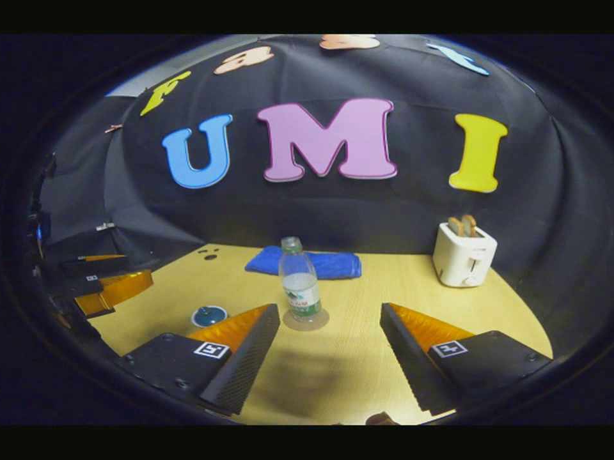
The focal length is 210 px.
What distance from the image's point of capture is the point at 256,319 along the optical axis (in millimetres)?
120

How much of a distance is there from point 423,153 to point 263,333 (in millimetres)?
557

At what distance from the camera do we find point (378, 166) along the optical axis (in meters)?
0.491

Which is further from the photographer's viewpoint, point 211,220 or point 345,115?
point 211,220

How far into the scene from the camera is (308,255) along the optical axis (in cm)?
66.5

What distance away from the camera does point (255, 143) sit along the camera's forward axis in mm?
552

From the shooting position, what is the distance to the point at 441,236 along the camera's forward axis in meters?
0.475

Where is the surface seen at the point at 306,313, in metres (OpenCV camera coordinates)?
(-0.004, 0.182, 0.361)

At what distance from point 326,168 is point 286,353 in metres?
0.510

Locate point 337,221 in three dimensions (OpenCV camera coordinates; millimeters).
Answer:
(93, -30, 614)

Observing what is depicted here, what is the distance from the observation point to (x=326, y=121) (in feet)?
1.539

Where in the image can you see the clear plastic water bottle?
[300, 281]

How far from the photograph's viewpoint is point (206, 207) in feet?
2.237

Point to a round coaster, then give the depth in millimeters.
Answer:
[306,320], 374 millimeters

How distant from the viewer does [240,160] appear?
0.591 m

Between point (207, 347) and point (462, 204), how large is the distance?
2.134ft

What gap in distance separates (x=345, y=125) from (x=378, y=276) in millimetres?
481

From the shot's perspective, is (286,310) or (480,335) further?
(286,310)

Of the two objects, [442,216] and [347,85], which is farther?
[442,216]
